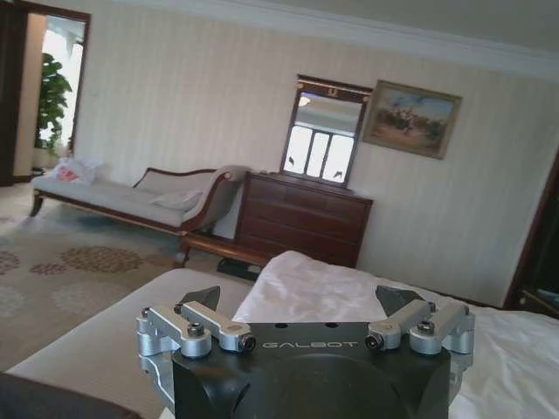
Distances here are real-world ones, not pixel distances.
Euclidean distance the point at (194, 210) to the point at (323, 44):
205 centimetres
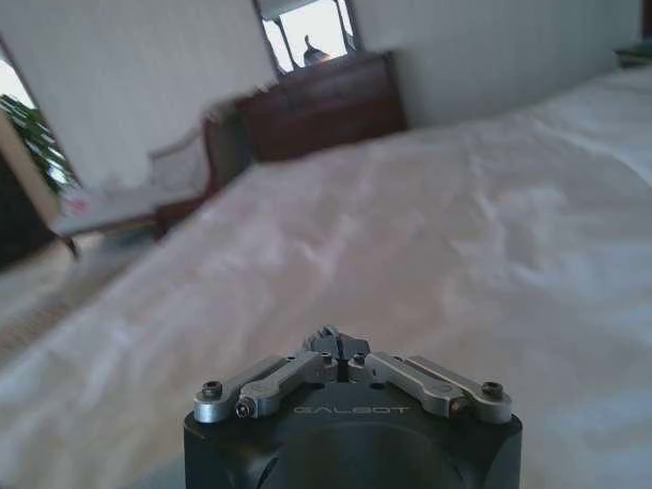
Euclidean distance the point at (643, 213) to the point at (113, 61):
406 centimetres
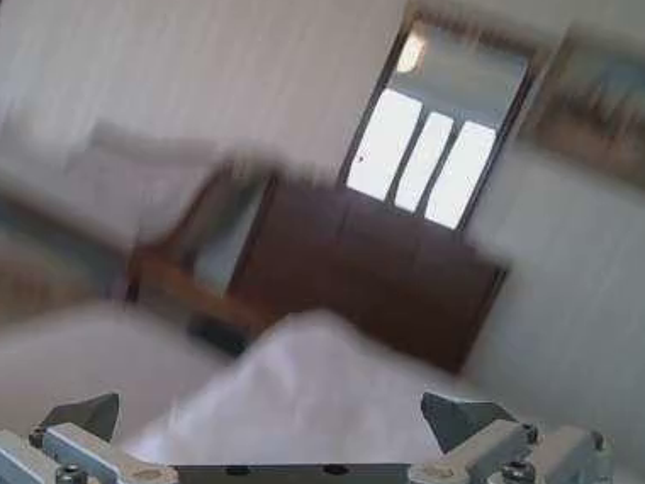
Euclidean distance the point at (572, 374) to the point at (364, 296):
117 centimetres
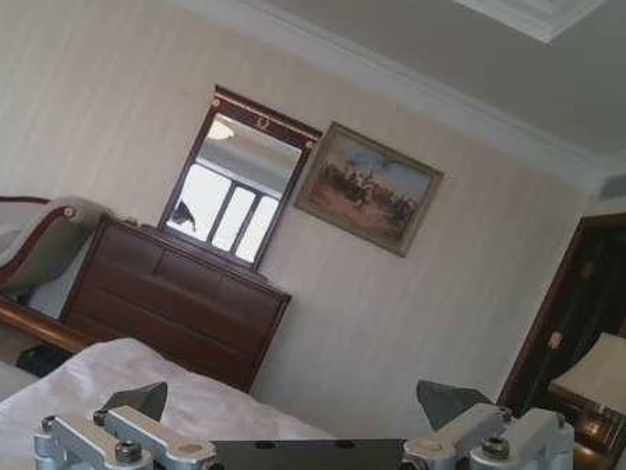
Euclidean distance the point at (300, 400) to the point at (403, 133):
188 centimetres
